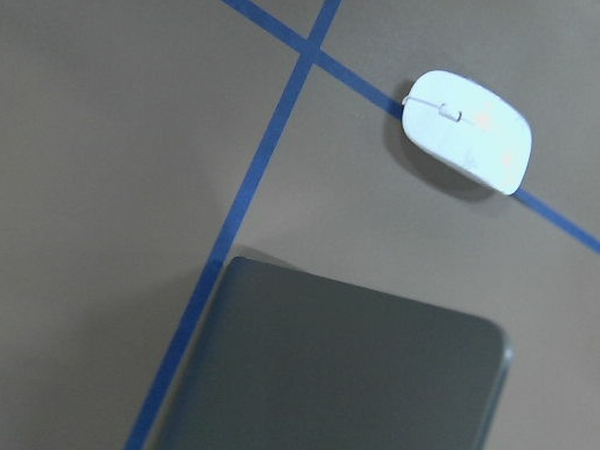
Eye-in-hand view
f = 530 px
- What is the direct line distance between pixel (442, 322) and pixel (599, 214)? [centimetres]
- roughly 35.5 centimetres
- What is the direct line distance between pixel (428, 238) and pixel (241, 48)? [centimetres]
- roughly 17.8 centimetres
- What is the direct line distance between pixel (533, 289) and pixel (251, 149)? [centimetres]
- roughly 24.8 centimetres
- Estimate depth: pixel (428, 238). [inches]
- 14.7 inches or so.
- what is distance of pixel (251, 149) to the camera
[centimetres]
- Somewhere near 31.7 centimetres.
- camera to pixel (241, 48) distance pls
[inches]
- Pixel (241, 48) sits about 12.3 inches away.
